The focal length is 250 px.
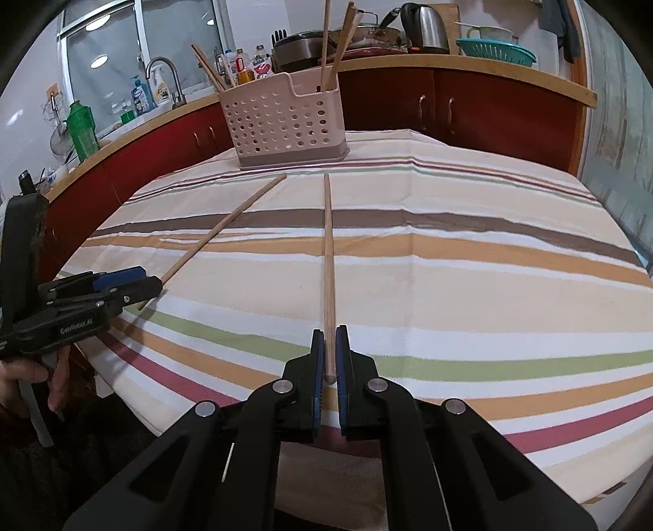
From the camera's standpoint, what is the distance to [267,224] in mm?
234

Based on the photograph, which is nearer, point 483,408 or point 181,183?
point 483,408

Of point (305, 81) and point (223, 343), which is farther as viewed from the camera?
point (305, 81)

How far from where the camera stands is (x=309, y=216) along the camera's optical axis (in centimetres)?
23.2

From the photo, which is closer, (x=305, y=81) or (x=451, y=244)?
(x=451, y=244)

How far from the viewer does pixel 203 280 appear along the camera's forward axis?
190mm

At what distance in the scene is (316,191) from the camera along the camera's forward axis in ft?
0.878

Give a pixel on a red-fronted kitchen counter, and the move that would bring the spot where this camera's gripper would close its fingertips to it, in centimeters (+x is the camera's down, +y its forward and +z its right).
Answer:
(469, 106), offset (-44.5, 30.4, 34.2)

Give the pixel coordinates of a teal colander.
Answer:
(496, 51)

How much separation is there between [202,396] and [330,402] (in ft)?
0.245

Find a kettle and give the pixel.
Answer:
(425, 29)

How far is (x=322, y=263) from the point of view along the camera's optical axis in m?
0.182

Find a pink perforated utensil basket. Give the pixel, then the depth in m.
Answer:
(281, 122), 0.304 m

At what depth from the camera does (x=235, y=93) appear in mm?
280

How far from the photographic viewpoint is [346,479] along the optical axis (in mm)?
81

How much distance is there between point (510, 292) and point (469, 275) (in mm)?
32

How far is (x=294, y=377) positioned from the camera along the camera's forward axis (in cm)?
8.8

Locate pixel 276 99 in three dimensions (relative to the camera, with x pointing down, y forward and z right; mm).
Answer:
(-241, 279, -73)

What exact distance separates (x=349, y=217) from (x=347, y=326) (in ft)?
0.368

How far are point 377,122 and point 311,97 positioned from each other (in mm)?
491

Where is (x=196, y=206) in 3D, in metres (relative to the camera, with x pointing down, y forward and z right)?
(-0.096, 0.309, -0.186)

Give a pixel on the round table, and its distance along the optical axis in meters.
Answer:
(469, 253), 0.164 meters
